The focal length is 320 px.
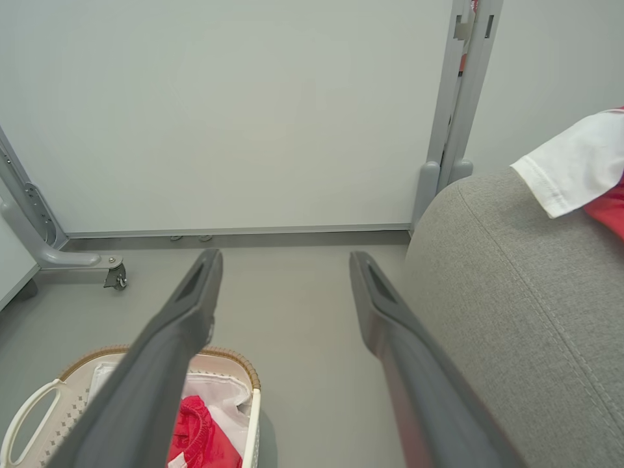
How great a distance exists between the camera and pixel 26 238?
2.177 feet

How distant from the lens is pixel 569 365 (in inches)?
9.59

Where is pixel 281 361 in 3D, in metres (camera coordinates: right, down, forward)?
(-0.057, 0.239, 0.599)

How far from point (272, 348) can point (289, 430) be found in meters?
0.153

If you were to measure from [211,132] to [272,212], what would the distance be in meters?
0.237

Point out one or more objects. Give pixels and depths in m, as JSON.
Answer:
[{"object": "basket", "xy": [73, 384], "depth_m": 0.421}]

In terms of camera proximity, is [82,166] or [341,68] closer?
[341,68]

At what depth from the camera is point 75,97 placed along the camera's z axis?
2.011 ft

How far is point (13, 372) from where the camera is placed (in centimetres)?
57.3

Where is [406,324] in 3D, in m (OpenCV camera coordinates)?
(0.023, 0.022, 0.082)

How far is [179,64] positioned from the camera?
58.9cm

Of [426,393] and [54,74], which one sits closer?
[426,393]

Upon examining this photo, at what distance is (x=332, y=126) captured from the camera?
2.203ft

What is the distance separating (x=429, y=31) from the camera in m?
0.579

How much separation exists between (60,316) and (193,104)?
58.6 centimetres

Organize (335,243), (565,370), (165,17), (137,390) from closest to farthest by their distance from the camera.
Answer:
(137,390), (565,370), (165,17), (335,243)

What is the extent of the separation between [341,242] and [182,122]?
491mm

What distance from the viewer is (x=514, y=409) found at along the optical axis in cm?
26.4
